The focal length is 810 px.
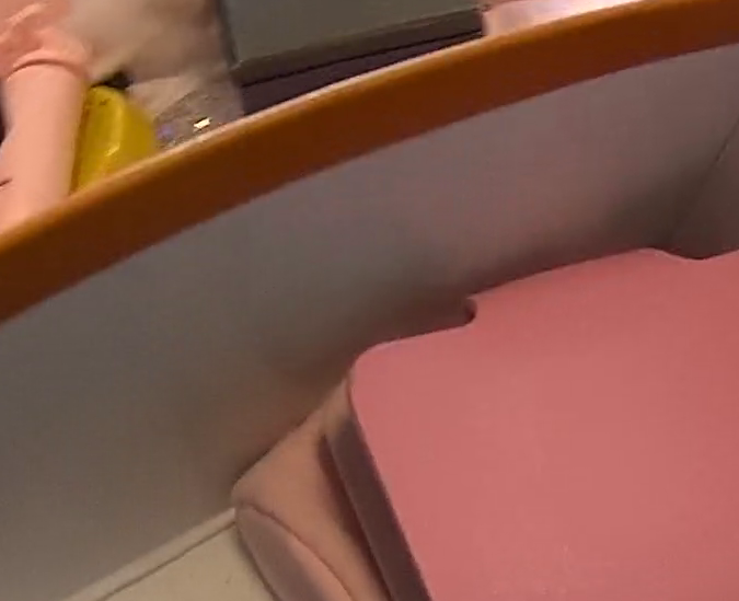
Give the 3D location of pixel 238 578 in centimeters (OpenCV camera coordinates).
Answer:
(-3.2, 6.3, 18.2)

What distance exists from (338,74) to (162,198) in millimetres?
139

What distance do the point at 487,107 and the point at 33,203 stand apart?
0.509ft

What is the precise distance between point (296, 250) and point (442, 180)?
24 mm

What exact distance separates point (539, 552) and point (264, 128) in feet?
0.23

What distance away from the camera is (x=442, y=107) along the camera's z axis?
0.11m

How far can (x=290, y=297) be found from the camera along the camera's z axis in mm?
132

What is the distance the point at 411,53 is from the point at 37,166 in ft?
0.36

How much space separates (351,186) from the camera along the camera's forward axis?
118 millimetres

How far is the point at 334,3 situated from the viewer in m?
0.22

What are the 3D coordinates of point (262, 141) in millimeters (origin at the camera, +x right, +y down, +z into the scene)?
(-14, -20, 103)

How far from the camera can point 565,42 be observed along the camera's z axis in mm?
111

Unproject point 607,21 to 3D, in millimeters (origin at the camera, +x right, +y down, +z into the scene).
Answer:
(32, -41, 110)

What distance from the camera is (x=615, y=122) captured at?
131 mm

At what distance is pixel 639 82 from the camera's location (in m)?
0.12

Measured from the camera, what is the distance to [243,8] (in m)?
0.22

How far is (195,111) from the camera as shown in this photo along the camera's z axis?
26.6 centimetres
